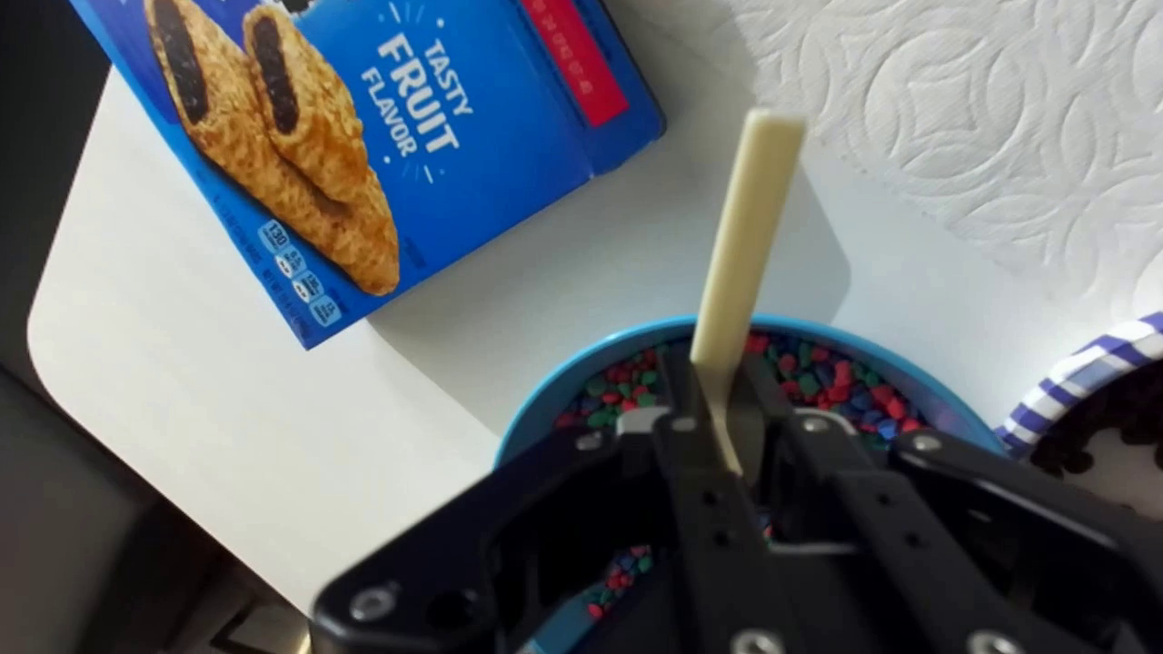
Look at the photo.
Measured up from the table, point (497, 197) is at 4.2 cm.
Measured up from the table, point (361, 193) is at 4.3 cm.
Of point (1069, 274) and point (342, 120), point (342, 120) is higher.
